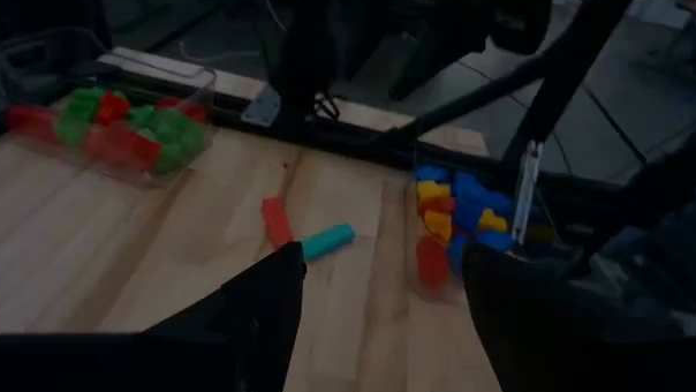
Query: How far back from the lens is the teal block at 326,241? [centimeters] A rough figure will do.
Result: about 46 cm
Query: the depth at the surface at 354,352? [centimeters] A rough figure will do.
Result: about 38 cm
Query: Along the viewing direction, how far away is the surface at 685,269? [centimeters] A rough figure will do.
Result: about 103 cm
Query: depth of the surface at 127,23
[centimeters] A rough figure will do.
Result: about 279 cm
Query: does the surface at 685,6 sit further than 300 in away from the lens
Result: no
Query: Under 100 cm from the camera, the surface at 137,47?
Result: no
